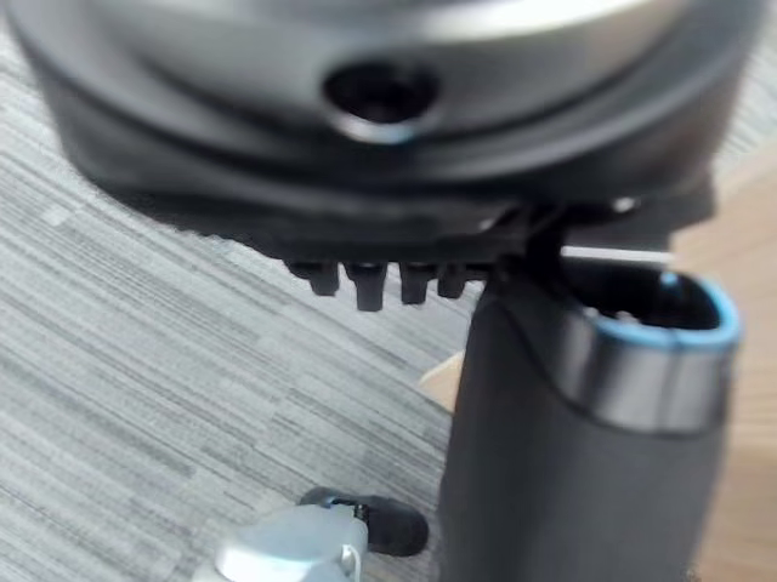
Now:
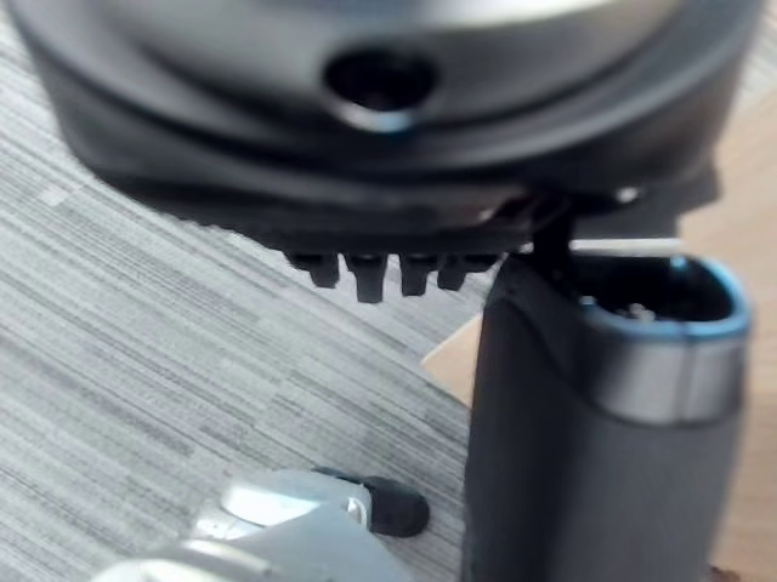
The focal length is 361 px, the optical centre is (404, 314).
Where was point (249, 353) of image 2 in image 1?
[249, 372]
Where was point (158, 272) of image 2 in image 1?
[159, 291]
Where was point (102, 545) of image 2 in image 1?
[108, 565]
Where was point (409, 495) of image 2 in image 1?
[408, 514]
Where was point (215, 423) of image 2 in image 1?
[216, 444]
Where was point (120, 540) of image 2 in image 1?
[125, 561]
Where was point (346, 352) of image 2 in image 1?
[346, 369]
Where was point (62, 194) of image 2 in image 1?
[64, 213]
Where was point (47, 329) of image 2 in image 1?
[51, 351]
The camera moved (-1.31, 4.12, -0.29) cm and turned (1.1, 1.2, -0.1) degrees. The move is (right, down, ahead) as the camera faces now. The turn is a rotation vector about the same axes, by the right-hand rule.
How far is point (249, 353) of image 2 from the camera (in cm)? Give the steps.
Same point in image 1: (249, 372)
Lens distortion: small
Without the rotation = (249, 372) rotated by (-1.1, -1.2, 0.1) degrees = (239, 379)
Parallax in y = 379 − 353 = 26 px
Pixels from centre = 379 − 314 = 65 px
Depth = (focal length × move down − pixels from centre × move ahead) ÷ parallax = (361 × 4.12 − 65 × (-0.29)) ÷ 26 = (1487.32 − (-18.85)) ÷ 26 = 1506.17 ÷ 26 = 57.9 cm
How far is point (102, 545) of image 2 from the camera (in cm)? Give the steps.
Same point in image 1: (108, 565)
Lens distortion: small
Without the rotation = (108, 565) rotated by (-1.1, -1.2, 0.1) degrees = (90, 580)
Parallax in y = 580 − 545 = 35 px
Pixels from centre = 580 − 314 = 266 px
Depth = (focal length × move down − pixels from centre × move ahead) ÷ parallax = (361 × 4.12 − 266 × (-0.29)) ÷ 35 = (1487.32 − (-77.14)) ÷ 35 = 1564.46 ÷ 35 = 44.7 cm
